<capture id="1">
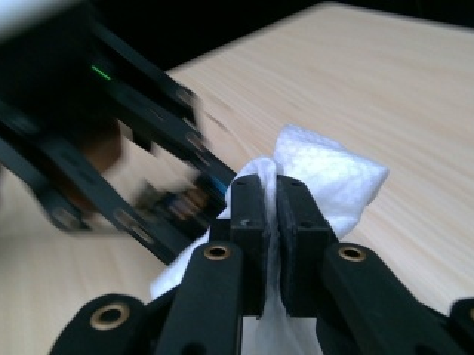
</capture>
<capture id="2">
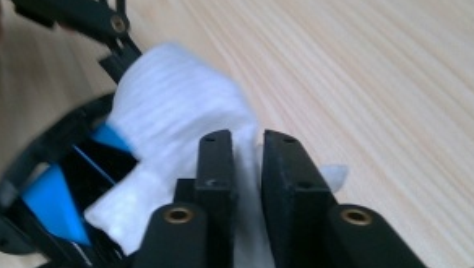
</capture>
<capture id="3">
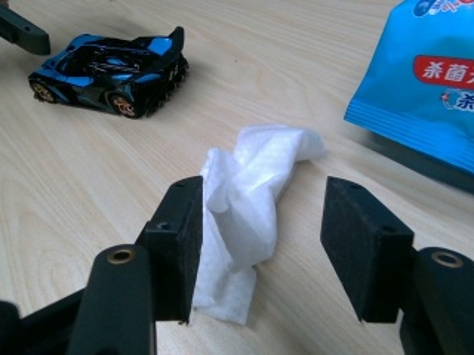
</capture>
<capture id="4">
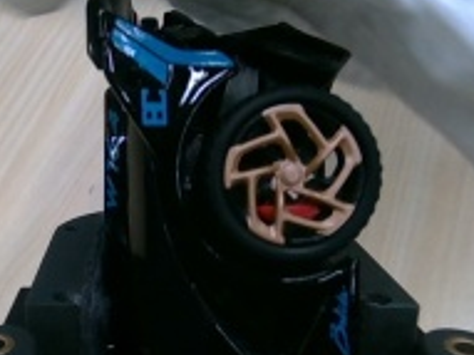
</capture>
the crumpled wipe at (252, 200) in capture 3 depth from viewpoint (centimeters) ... 14.8
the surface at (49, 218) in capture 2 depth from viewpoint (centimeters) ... 12.0
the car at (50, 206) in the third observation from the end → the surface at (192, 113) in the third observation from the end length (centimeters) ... 6.9
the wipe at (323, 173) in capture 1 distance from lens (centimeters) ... 9.3
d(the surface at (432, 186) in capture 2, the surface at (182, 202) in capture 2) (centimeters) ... 13.7
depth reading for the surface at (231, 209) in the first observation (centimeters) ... 8.1
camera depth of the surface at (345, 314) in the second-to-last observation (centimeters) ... 12.6
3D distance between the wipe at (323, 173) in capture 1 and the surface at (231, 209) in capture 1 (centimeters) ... 3.0
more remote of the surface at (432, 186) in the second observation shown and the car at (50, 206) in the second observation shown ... surface at (432, 186) in the second observation shown
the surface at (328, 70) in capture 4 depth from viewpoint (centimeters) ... 7.5
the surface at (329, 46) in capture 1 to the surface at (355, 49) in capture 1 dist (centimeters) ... 3.7
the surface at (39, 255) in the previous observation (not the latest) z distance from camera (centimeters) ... 17.2
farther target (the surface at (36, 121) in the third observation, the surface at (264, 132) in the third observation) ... surface at (36, 121) in the third observation
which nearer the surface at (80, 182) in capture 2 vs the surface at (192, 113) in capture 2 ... surface at (192, 113) in capture 2
